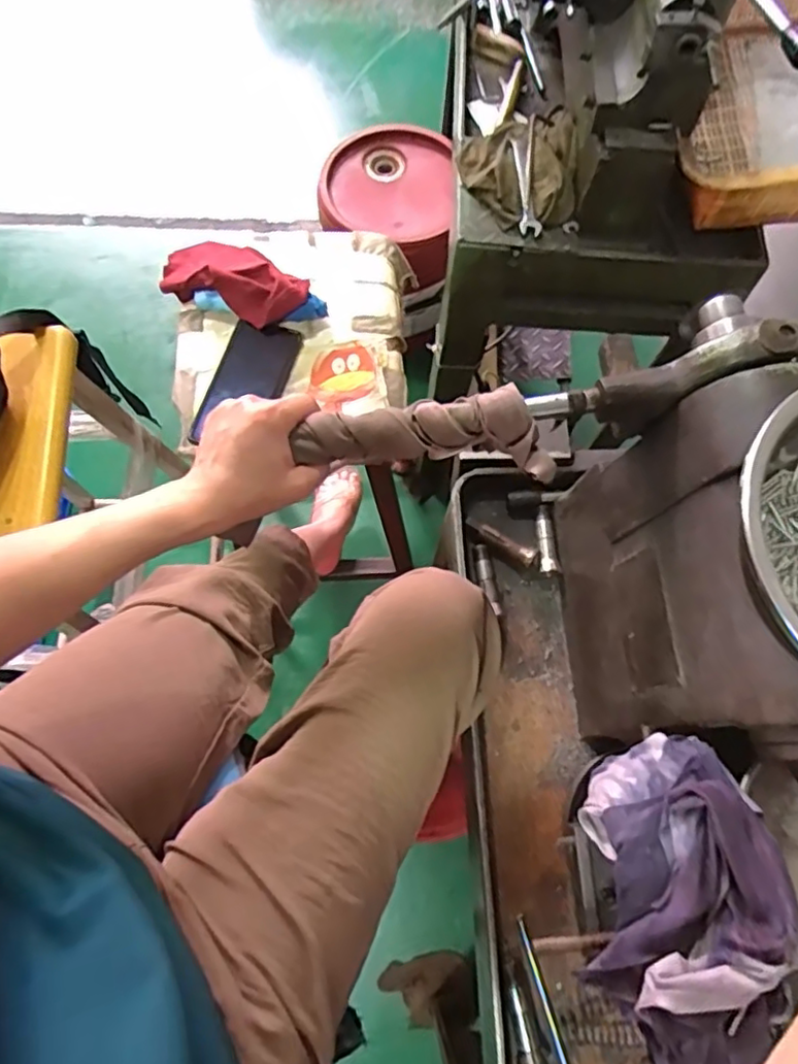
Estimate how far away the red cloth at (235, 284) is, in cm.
73.5
